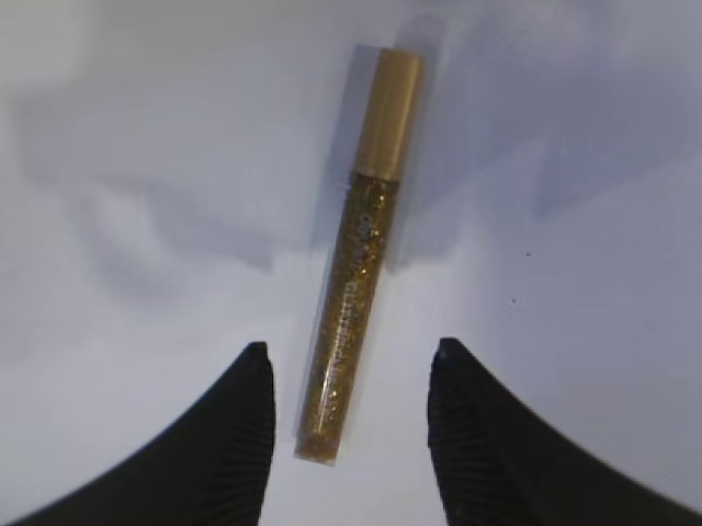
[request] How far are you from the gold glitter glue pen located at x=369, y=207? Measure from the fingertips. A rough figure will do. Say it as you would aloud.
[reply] Four centimetres.
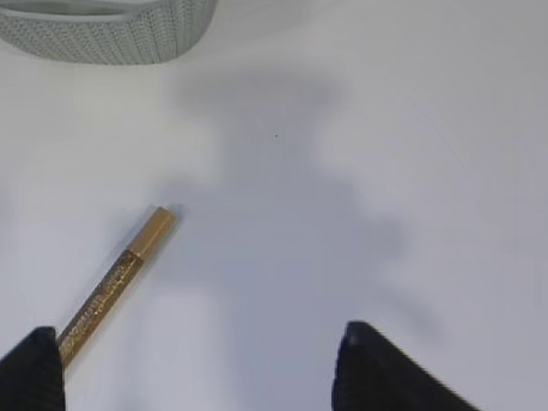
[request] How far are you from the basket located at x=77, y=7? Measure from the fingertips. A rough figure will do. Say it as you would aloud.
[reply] Twenty-three centimetres.
